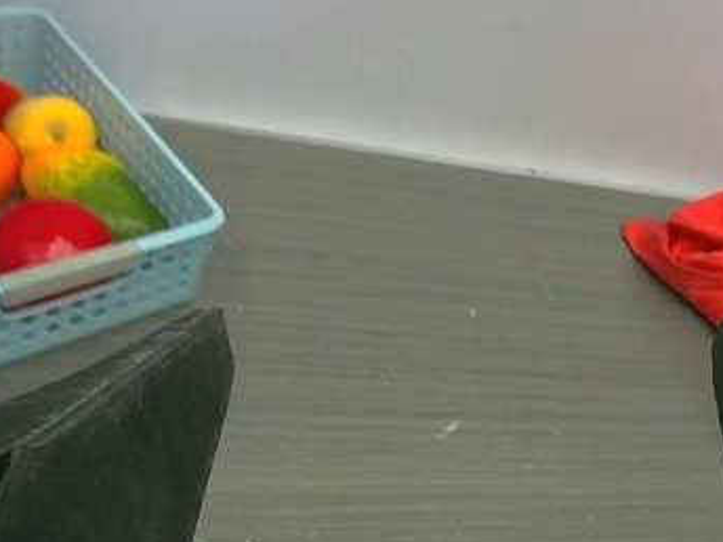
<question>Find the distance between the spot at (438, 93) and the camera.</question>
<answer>805 millimetres.</answer>
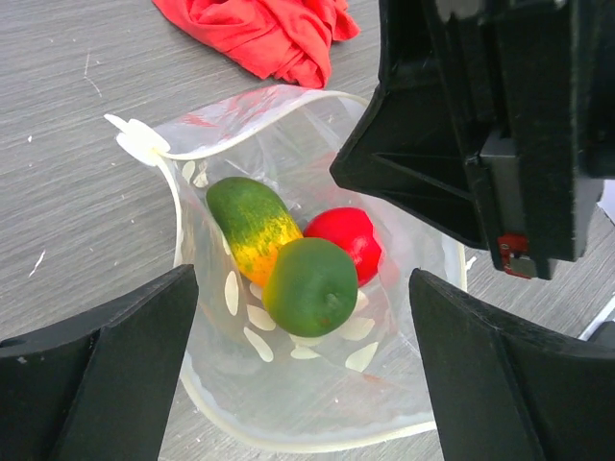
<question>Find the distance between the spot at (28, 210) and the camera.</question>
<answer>330 millimetres.</answer>
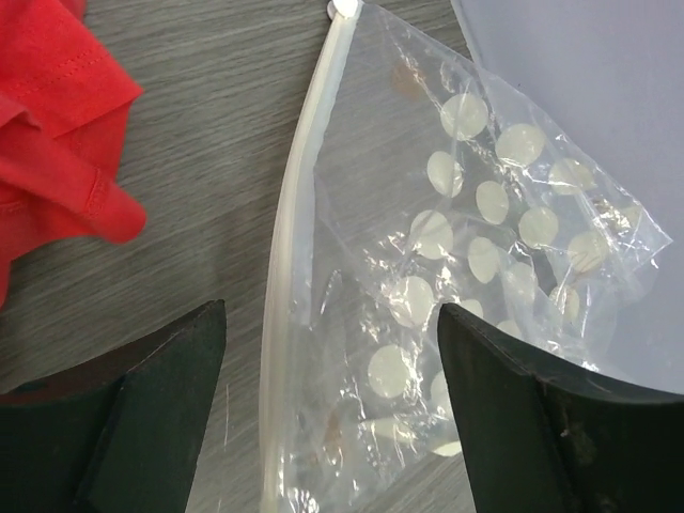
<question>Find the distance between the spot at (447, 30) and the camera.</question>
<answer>273 millimetres.</answer>
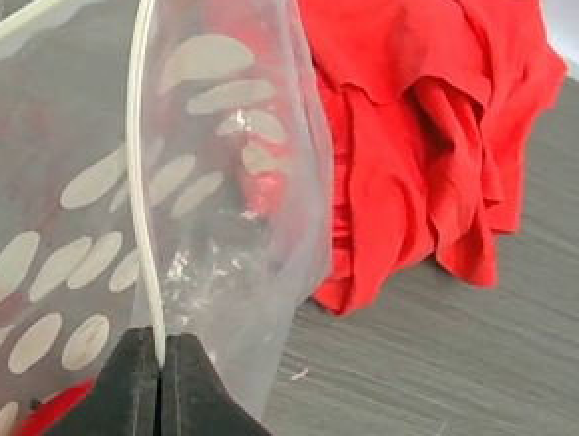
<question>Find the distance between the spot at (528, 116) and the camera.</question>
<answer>507 millimetres.</answer>
